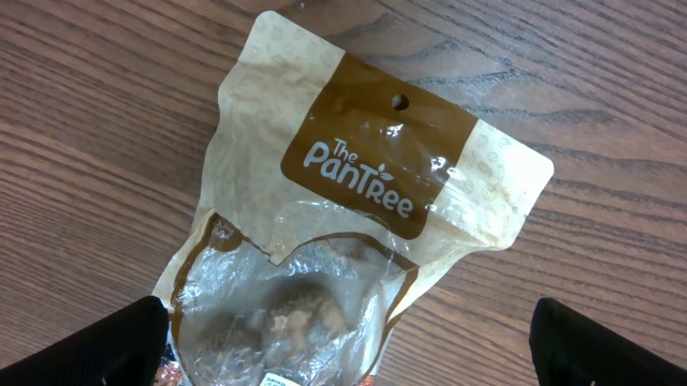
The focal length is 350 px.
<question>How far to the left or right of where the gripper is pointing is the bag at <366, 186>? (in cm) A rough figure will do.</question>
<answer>1 cm right</answer>
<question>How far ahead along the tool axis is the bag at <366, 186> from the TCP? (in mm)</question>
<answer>roughly 70 mm</answer>
